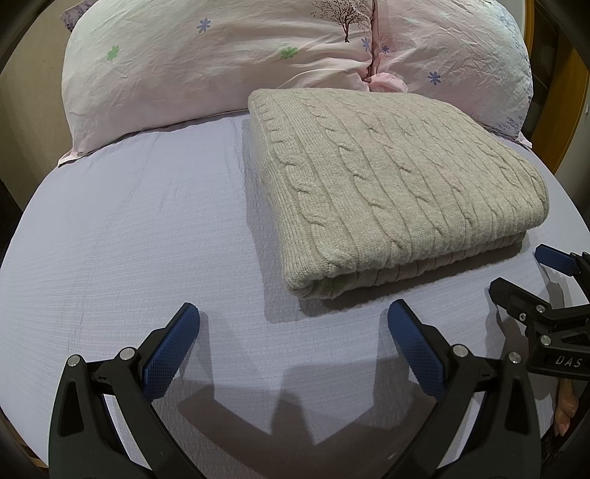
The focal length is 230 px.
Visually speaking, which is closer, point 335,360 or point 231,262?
point 335,360

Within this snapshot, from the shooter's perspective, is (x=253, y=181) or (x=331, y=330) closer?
(x=331, y=330)

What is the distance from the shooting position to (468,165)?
4.70 inches

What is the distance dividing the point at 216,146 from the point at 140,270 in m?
0.141

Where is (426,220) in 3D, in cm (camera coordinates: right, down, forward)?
(6.2, -0.9, 9.3)

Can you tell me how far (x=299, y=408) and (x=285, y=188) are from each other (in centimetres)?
10.2

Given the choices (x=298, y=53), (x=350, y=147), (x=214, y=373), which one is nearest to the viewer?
(x=214, y=373)

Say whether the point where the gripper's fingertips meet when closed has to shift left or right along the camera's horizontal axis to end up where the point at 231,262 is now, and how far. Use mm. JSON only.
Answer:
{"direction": "left", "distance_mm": 36}

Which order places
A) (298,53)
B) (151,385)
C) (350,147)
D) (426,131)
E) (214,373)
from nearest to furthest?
(151,385)
(214,373)
(350,147)
(426,131)
(298,53)

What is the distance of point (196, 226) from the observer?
0.143 m

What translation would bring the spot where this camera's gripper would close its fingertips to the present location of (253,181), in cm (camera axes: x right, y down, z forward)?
(-3.1, -8.0, 3.8)

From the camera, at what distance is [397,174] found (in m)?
0.106

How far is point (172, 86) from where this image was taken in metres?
0.205

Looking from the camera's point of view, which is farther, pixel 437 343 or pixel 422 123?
pixel 422 123

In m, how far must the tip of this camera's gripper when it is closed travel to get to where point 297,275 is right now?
0.050

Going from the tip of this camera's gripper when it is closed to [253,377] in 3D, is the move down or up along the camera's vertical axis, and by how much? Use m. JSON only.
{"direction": "down", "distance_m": 0.029}

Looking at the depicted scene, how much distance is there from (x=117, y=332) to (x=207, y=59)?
290 millimetres

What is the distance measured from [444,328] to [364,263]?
0.231 feet

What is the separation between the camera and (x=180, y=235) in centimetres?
13.9

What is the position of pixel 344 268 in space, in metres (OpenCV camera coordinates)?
(0.019, 0.011, 0.086)

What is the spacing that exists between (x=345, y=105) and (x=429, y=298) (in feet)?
0.464

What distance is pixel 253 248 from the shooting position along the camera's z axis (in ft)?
0.436

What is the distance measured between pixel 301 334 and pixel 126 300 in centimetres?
10.8

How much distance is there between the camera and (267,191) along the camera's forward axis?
0.114 metres

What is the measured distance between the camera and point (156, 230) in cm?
14.1

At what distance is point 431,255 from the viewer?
0.098m

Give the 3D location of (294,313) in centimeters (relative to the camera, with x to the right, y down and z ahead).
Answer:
(0.0, 3.6, 11.0)
